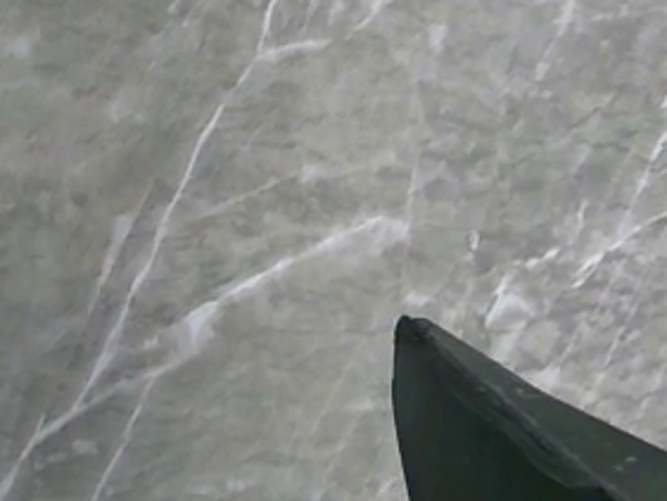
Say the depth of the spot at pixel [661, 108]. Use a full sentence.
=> The spot at pixel [661, 108] is at a depth of 42.7 centimeters.
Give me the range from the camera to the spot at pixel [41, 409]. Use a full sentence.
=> By my estimate, the spot at pixel [41, 409] is 28.8 centimeters from the camera.
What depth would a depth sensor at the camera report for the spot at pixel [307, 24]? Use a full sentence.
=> From the viewpoint of this photo, the spot at pixel [307, 24] is 32.6 centimeters away.
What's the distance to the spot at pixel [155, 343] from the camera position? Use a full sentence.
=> Measured from the camera, the spot at pixel [155, 343] is 30.7 centimeters away.
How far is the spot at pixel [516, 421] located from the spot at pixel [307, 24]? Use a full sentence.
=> The actual distance between the spot at pixel [516, 421] and the spot at pixel [307, 24] is close to 24.4 centimeters.
